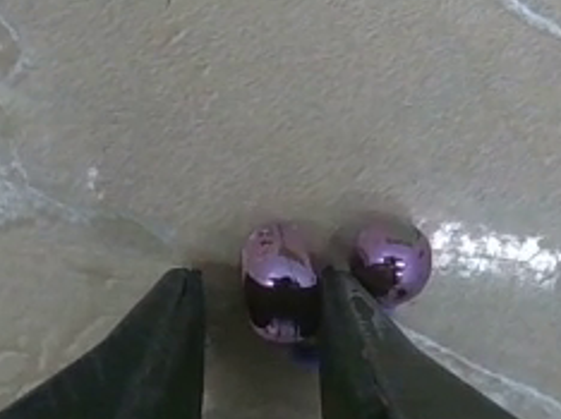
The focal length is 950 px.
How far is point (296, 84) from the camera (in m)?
0.145
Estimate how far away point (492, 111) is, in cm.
14.7
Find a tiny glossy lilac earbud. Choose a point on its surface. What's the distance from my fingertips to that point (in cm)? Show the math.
Where the fingertips would meet: pixel (259, 291), depth ≈ 14.9 cm
Tiny glossy lilac earbud: pixel (279, 259), depth ≈ 14.7 cm
Forward = object depth - fingertip depth = 14.7 - 14.9 = -0.2 cm
Right of the fingertips ≈ 0.3 cm
Down from the fingertips ≈ -0.5 cm
Straight-line distance = sqrt(forward^2 + right^2 + down^2) = sqrt((-0.2)^2 + 0.3^2 + (-0.5)^2) = 0.6 cm
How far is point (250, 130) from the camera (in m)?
0.147
